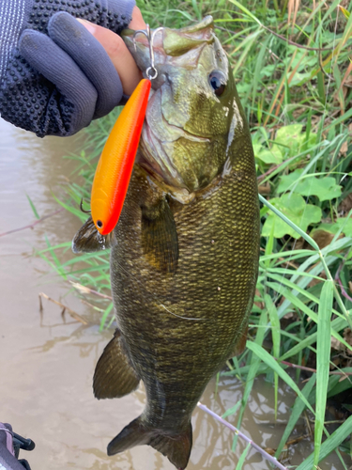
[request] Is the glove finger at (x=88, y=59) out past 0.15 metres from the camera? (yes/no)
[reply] Yes
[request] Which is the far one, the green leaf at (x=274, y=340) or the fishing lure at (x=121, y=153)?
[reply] The green leaf
